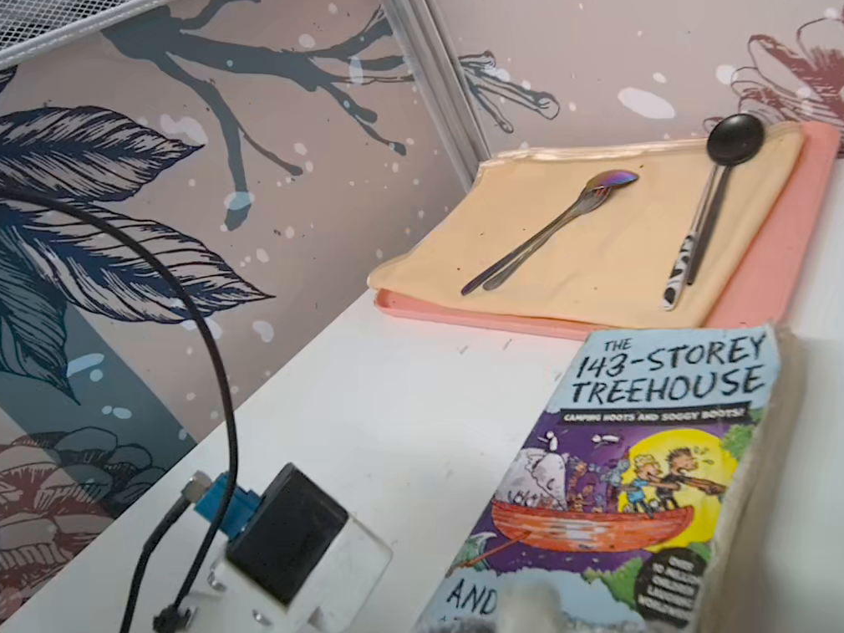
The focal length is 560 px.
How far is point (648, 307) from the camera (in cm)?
38.8
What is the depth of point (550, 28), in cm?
59.6
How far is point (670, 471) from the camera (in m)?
0.251
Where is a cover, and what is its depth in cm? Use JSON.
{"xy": [599, 518], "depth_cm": 24.8}
